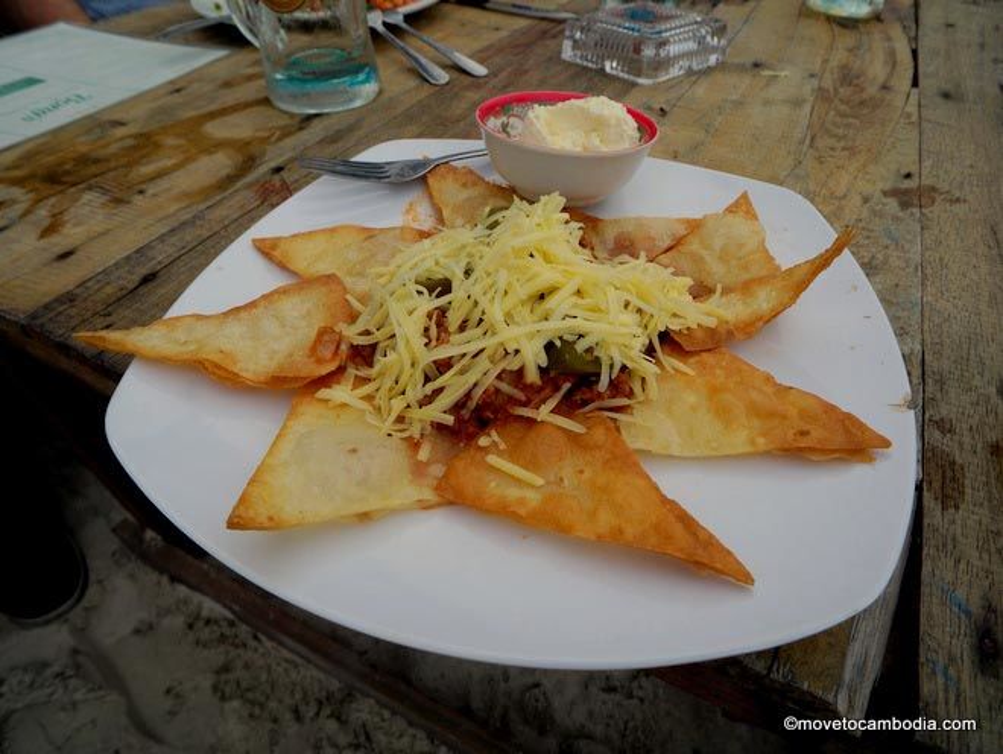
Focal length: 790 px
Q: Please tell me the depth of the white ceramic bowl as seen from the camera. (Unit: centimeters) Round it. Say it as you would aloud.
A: thirty-six centimetres
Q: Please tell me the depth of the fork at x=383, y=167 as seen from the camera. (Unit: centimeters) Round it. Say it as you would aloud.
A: thirty-nine centimetres
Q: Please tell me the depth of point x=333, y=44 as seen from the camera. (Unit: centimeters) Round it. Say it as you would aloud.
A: fifty-one centimetres
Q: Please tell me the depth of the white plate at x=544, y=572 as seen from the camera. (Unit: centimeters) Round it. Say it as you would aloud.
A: twenty-two centimetres
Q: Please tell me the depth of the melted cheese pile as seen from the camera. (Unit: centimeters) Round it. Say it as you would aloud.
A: twenty-eight centimetres
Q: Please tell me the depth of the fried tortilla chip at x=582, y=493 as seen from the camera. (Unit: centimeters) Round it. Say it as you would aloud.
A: twenty-four centimetres
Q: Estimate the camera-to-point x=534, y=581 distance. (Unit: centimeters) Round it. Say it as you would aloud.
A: twenty-two centimetres
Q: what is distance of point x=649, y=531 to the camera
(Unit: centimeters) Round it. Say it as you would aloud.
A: twenty-two centimetres
